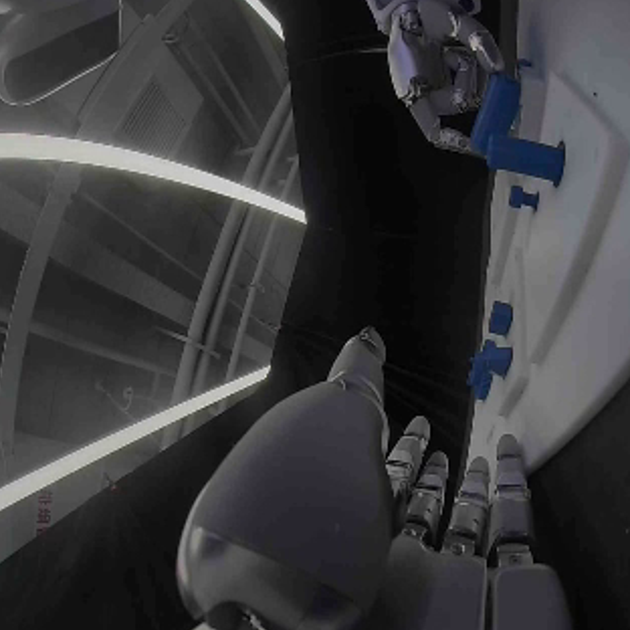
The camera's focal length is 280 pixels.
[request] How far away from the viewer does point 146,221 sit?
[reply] 2.180 m
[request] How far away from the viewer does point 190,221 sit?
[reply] 2.572 m
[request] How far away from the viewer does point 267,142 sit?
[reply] 2.630 m
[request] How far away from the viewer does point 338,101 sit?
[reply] 1.373 m
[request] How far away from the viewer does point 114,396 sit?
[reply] 2.183 m
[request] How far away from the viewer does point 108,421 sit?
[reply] 2.149 m
